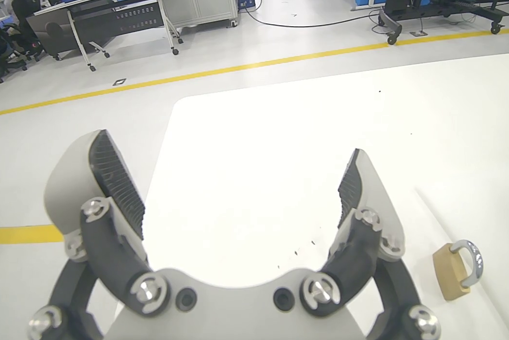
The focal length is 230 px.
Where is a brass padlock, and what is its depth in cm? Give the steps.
Position in the image: (453, 278)
Opposite edges: (451, 244), (468, 293)
Apparent size = √((468 - 451)² + (293 - 244)²) = 52 px
Actual size ≈ 4.2 cm
Depth = focal length · actual size / apparent size = 230 · 4.2 / 52 = 18.6 cm
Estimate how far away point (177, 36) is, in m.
2.648
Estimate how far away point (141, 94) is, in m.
1.907
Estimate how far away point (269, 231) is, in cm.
28.3
